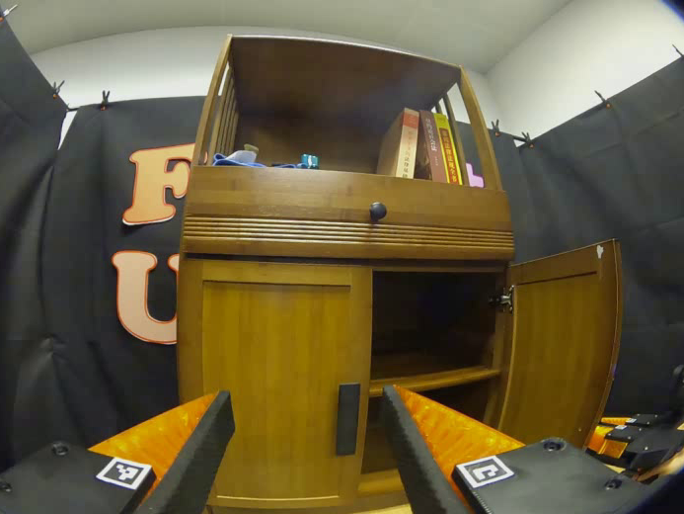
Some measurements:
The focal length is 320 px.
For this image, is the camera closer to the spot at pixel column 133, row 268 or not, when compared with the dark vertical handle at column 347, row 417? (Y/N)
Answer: N
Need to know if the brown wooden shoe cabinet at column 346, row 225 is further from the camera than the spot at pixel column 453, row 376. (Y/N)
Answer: N
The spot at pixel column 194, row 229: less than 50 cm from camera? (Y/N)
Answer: Y
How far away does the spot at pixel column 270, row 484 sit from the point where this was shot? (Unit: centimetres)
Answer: 38.0 cm
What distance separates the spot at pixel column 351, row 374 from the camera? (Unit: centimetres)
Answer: 43.9 cm
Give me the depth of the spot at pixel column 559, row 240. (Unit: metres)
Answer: 1.130 m
